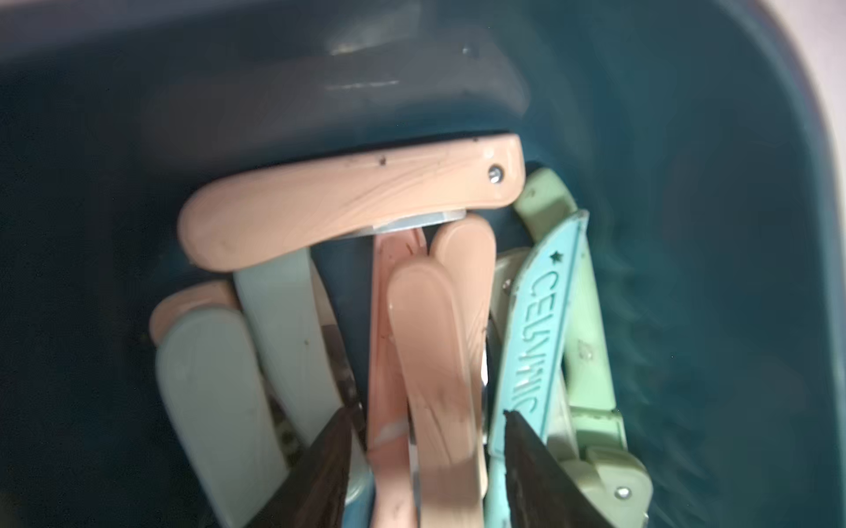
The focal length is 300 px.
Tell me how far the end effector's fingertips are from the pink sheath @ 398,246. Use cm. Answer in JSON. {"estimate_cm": 5.5}
